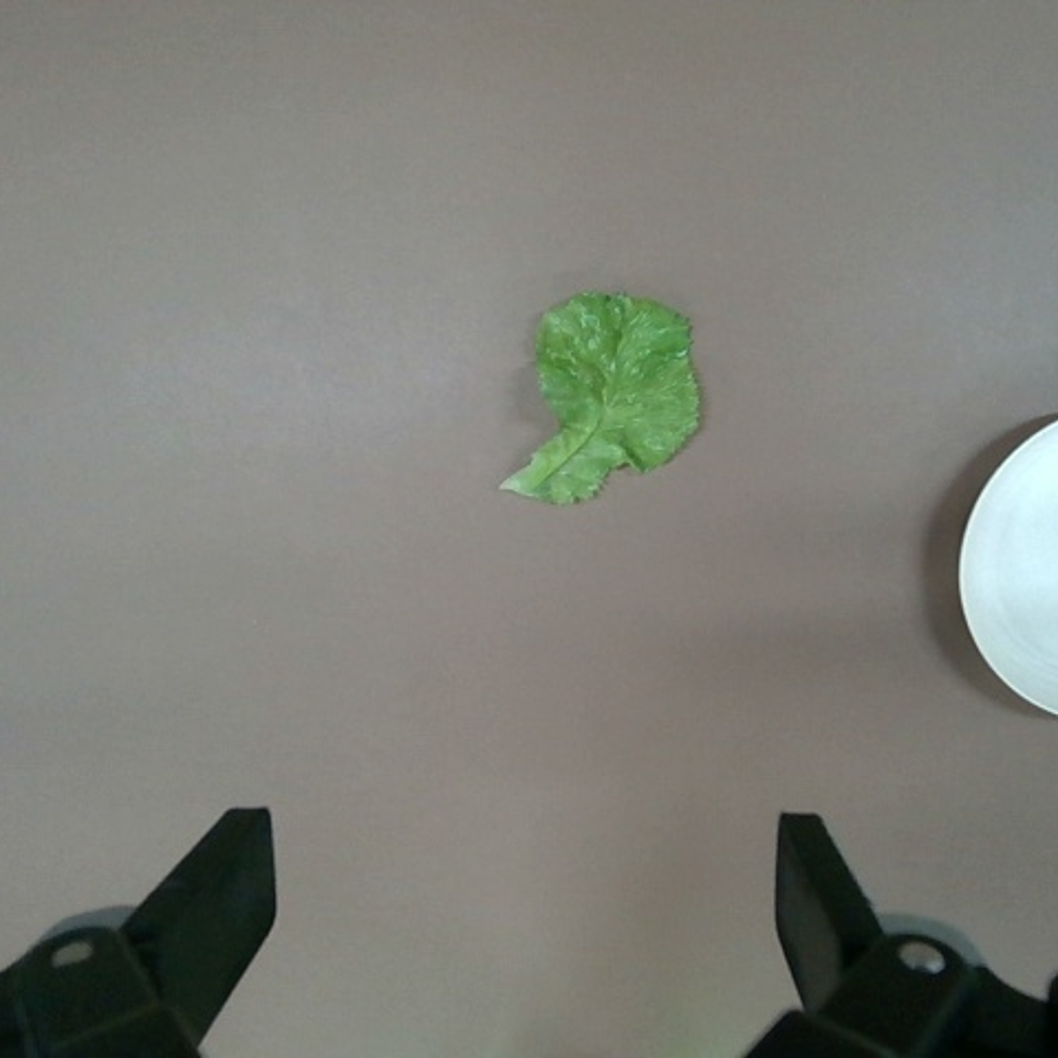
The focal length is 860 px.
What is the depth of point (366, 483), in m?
0.625
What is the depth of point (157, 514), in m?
0.633
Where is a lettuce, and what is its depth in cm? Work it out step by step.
Pixel: (618, 380)
Edge pixels: (591, 495), (635, 298)
Apparent span = √((635 − 591)² + (495 − 298)²) = 202 px
Real span ≈ 14.1 cm
Depth = focal length × real span / apparent span = 860 × 14.1 / 202 = 60.0 cm
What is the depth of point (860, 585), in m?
0.621
